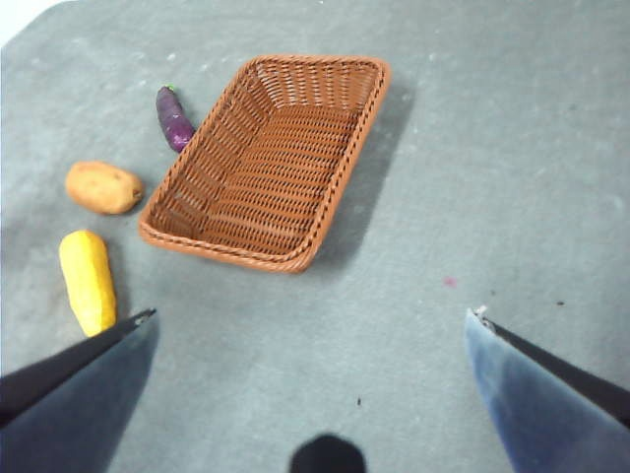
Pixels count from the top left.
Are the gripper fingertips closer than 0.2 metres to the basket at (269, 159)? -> No.
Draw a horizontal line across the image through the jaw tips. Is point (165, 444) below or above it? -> Below.
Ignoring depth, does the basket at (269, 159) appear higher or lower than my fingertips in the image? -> Higher.
